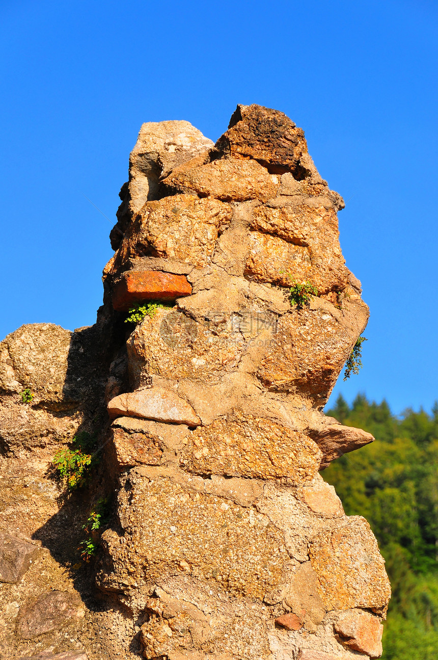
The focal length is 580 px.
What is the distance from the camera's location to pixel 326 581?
7.49ft

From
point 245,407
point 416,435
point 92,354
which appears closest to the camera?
point 245,407

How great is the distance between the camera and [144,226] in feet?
8.76

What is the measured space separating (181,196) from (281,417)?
1.13 m

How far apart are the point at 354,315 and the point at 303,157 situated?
89cm

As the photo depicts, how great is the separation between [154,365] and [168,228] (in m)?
0.65

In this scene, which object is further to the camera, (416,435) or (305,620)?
(416,435)

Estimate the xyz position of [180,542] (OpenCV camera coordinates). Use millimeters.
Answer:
(-143, 788, 2146)

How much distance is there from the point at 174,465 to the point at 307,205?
143cm

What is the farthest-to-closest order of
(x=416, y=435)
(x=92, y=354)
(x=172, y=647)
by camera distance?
1. (x=416, y=435)
2. (x=92, y=354)
3. (x=172, y=647)

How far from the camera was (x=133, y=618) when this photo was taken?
2137 mm

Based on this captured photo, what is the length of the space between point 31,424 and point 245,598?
1324 mm

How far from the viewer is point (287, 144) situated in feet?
9.77

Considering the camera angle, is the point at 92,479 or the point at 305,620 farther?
the point at 92,479

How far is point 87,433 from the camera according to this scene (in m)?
2.84

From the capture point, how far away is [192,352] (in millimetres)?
2479

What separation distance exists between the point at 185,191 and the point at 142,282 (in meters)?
0.53

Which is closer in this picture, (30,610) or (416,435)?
(30,610)

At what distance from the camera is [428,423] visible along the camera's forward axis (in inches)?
2965

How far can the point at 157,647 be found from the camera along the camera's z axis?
80.4 inches

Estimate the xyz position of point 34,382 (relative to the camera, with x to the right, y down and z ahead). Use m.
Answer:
(-0.91, 0.26, 2.87)

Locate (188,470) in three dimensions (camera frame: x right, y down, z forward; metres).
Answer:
(-0.12, 0.56, 2.30)

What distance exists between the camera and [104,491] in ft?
8.38
